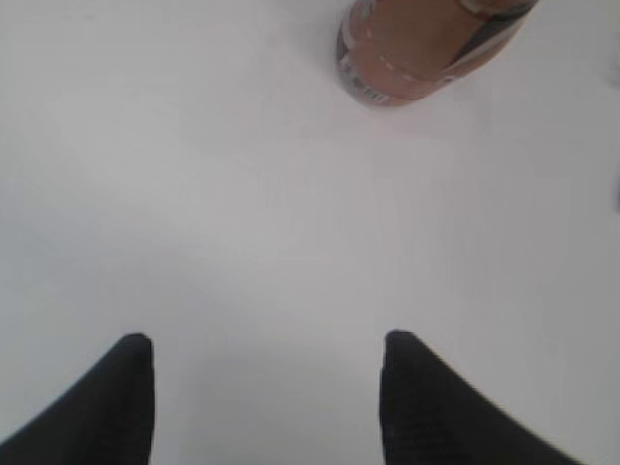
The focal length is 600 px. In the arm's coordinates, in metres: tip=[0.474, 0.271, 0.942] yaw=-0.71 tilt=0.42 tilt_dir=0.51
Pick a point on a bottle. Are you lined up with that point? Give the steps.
Bottle: at (443, 6)
Going straight down, the gripper lands at: (209, 291)
Gap right in the image ~ 0.072 m
Gap up in the image ~ 0.107 m
Image right, in the arm's axes = (cos(yaw), sin(yaw)) = (cos(-0.71), sin(-0.71)) = (0.758, -0.652)
Image up, in the arm's axes = (-sin(yaw), cos(yaw)) = (0.652, 0.758)
Move = gap right * image right + gap up * image up = 0.072 * (0.758, -0.652) + 0.107 * (0.652, 0.758) = (0.124, 0.034) m
New position = tip + move = (0.474, 0.271) + (0.124, 0.034) = (0.598, 0.305) m
Length of the move = sqrt(0.124**2 + 0.034**2) = 0.129 m
Lined up (within 0.02 m)? 0.129 >= 0.02, so no
